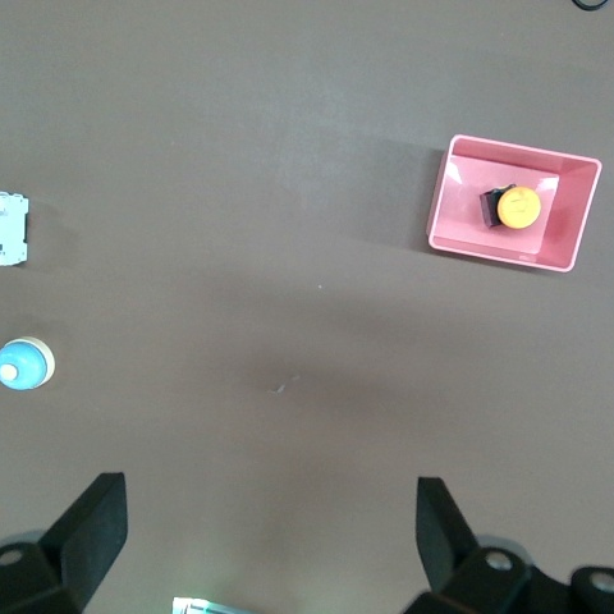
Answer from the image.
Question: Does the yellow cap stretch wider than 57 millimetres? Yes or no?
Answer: no

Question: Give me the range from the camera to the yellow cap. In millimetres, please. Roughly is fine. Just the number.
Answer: 465

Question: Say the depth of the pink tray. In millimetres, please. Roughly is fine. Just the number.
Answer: 536

